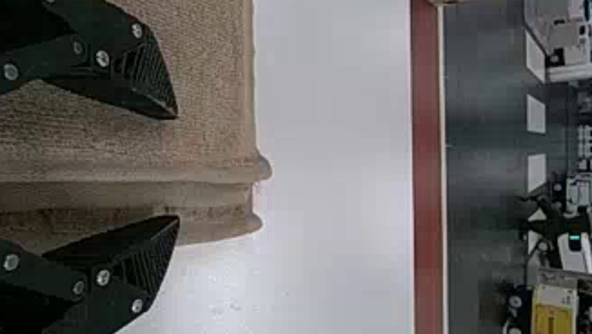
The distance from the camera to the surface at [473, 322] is twelve feet.
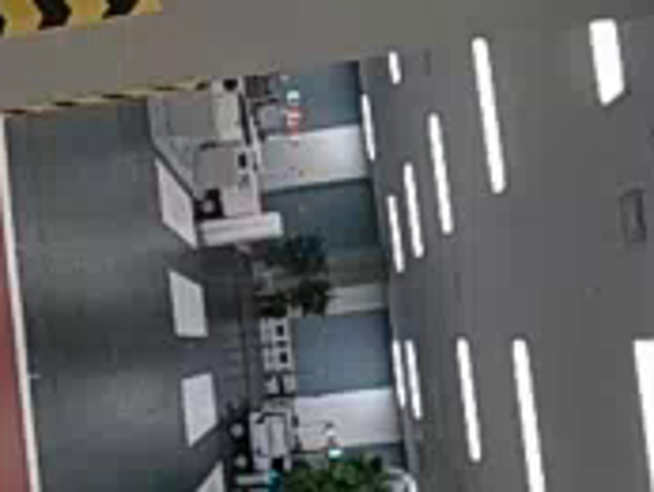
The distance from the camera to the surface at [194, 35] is eight feet.
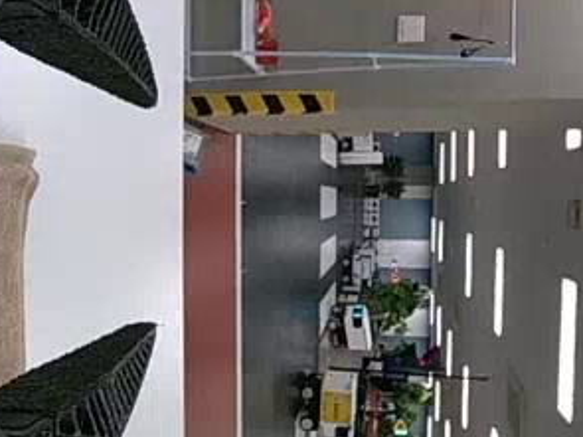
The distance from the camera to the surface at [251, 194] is twelve feet.
